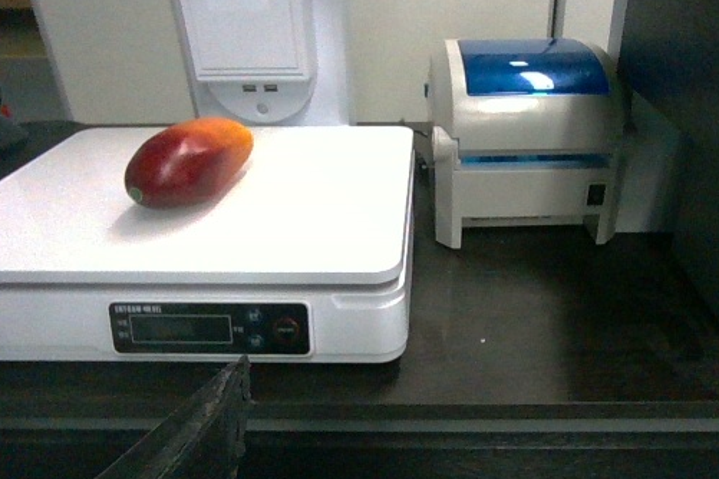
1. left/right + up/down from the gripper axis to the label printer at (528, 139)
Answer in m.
right by 0.075 meters, then down by 0.103 meters
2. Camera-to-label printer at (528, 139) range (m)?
about 0.507 meters
